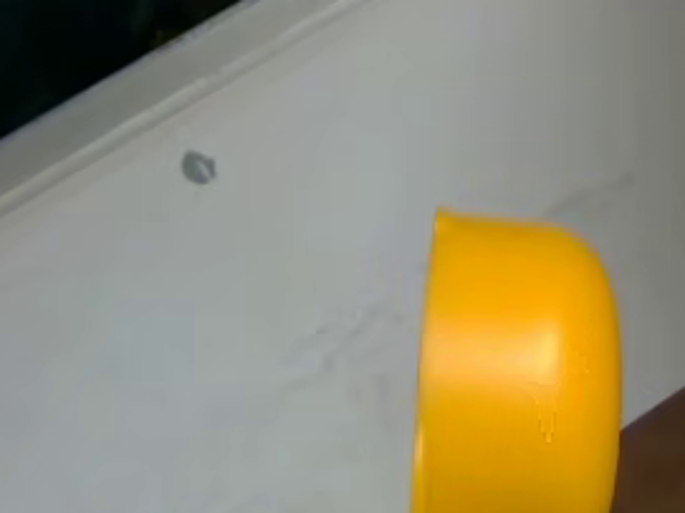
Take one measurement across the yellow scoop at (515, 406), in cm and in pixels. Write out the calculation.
Actual size ≈ 2.8 cm
Endpoints: (417, 400), (617, 413)
Size in pixels = √((617 - 417)² + (413 - 400)²) = 200 px
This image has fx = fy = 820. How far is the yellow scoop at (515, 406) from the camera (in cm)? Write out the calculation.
Depth = focal length · actual size / size in pixels = 820 · 2.8 / 200 = 11.5 cm
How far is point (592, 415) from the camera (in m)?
0.110
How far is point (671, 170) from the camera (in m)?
0.573
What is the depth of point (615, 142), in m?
0.550
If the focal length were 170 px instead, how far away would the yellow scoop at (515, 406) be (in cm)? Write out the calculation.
Depth = focal length · actual size / size in pixels = 170 · 2.8 / 200 = 2.4 cm
